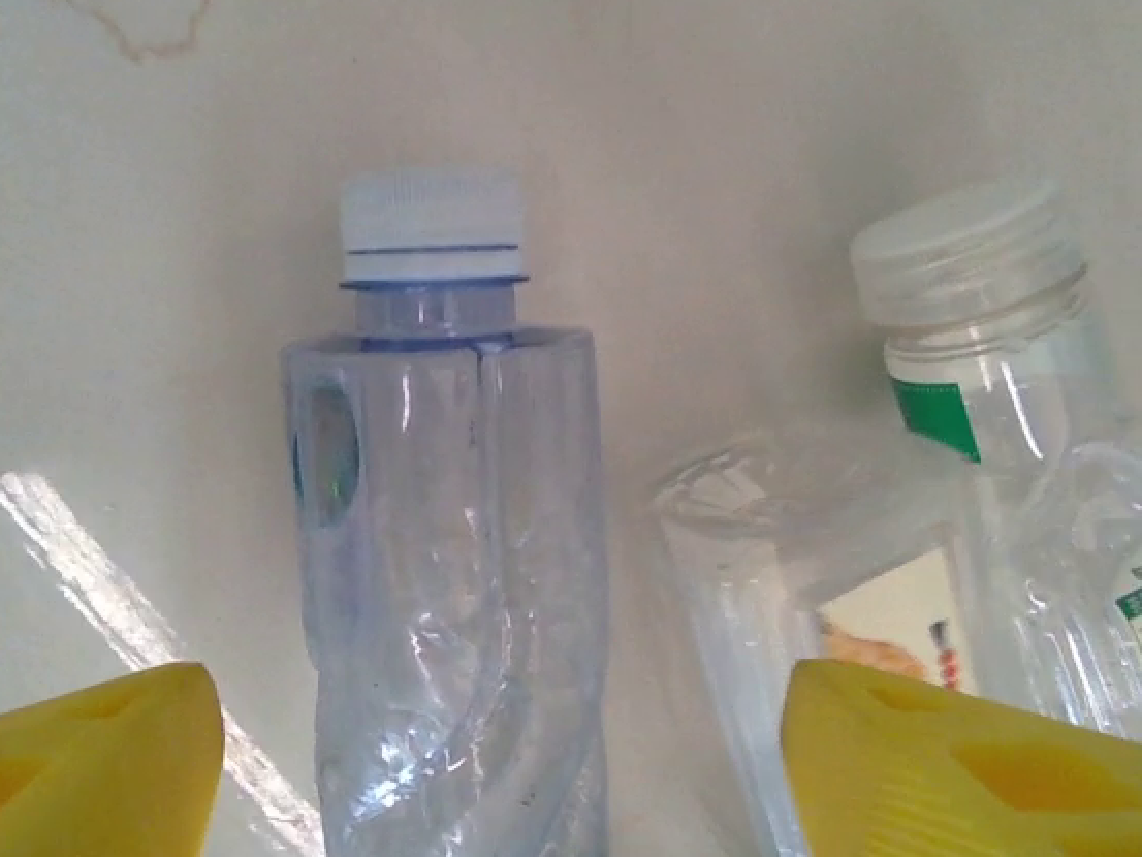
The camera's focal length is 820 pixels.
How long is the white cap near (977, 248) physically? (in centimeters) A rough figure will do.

4 cm.

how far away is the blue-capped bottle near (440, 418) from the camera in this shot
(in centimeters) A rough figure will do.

12 cm.

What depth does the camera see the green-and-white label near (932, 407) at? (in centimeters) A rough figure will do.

16 cm.

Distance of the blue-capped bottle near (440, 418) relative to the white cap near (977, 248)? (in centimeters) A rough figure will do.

11 cm.

